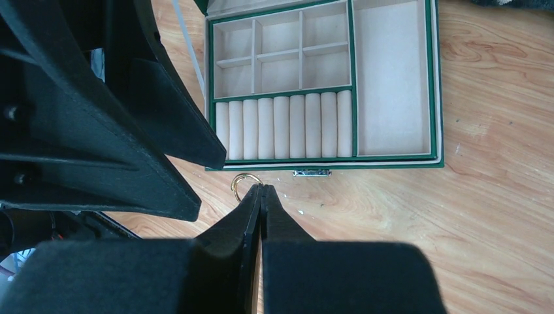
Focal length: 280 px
please estimate depth for the point at 280,132
Roughly is fine.
About 282 mm.
How much distance separates the camera from the point at 193,174? Roughly is fine.
371 mm.
Which has the larger depth value, the point at 115,25 or the point at 428,44?
The more distant is the point at 428,44.
What's the camera depth reading for the point at 316,22? Roughly is fine.
Looks like 284 mm.
How far into the scene is the point at 300,20, counting from the camera? Roughly is fine.
Approximately 276 mm.
Where along the depth axis is the point at 301,211, counting from the camera? Roughly is fine.
About 329 mm.
Please determine how far apart the point at 280,132 and the point at 316,22 are. Roughly is fine.
It's about 117 mm.
